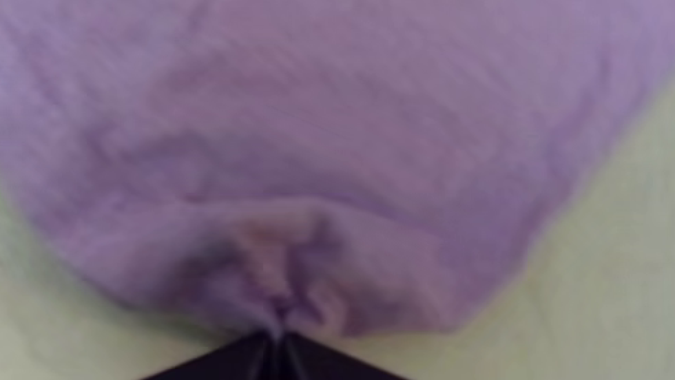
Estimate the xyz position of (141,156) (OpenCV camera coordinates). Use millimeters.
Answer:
(-46, -9, 106)

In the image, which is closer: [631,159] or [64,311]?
[64,311]

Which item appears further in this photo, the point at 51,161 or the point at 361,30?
the point at 361,30

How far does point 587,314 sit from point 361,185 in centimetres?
9.6

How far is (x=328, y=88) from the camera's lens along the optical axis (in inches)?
4.73

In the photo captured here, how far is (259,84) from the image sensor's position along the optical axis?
115 millimetres

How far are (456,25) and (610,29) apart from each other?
0.240 ft

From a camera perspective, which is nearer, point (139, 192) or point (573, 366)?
point (139, 192)

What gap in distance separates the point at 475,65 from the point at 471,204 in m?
0.040

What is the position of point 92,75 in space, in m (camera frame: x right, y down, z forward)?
(-0.059, -0.029, 0.103)

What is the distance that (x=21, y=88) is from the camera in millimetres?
98

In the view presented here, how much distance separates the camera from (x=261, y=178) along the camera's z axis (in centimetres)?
11.4

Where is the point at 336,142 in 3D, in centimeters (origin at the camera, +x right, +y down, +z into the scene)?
(0.0, -1.2, 12.0)

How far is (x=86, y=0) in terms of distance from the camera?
103 mm

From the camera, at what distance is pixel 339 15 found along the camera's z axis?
0.397 feet

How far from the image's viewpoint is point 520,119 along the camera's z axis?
137 mm

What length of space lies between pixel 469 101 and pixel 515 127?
0.059 ft

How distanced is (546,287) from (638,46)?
0.105 m

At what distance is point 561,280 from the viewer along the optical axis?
0.464 feet

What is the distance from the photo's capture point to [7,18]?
0.096 m
